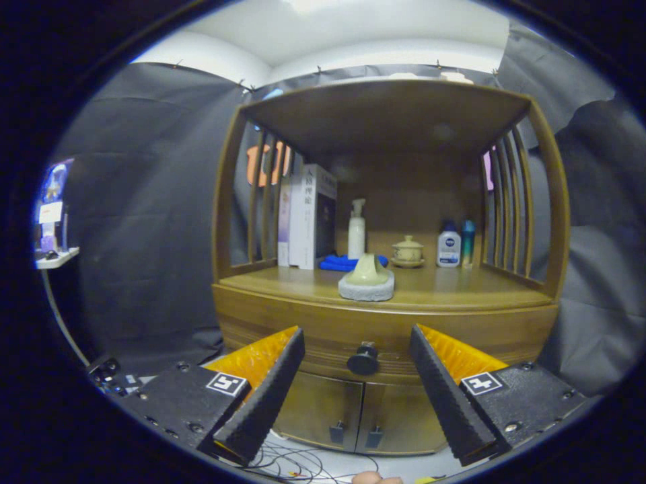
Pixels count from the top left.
Give me the depth of point (x=329, y=327). No need to be exact. Don't use digits.

Twenty-five centimetres

Depth reading at the cabinet at (x=387, y=316)? No need to be exact. Don't use digits.

Twenty-three centimetres

How far off is point (x=357, y=220) from whoever took this picture? No need to be exact. Don't use digits.

Fifty-five centimetres

